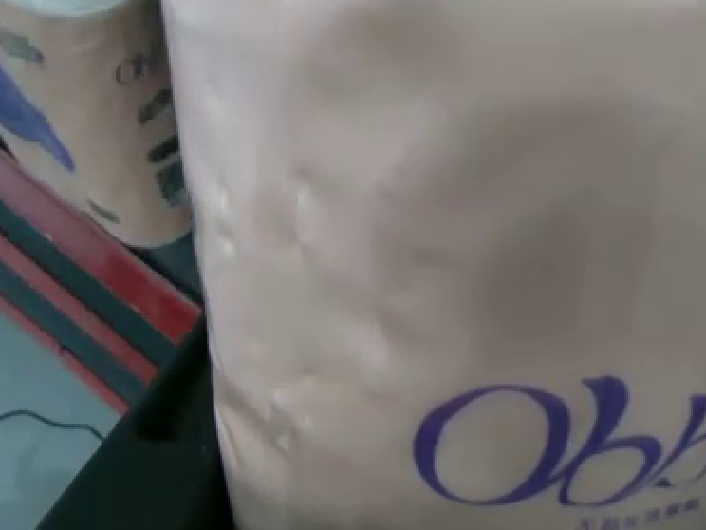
Which one's nearer, the surface at <46, 369> or the surface at <12, 80>?
the surface at <12, 80>
Between the surface at <541, 432> and the surface at <116, 103>, what's closest to the camera?
the surface at <541, 432>
What is the distance between the camera and the surface at <600, 378>? A rough figure will do. Say it as you would aloud.
six centimetres
i need the depth for the surface at <408, 323>
A rough figure will do. Say it as you would aloud.
six centimetres
What distance separates the surface at <310, 247> from the camera? A rough figure will do. Say it as you would aloud.
six centimetres
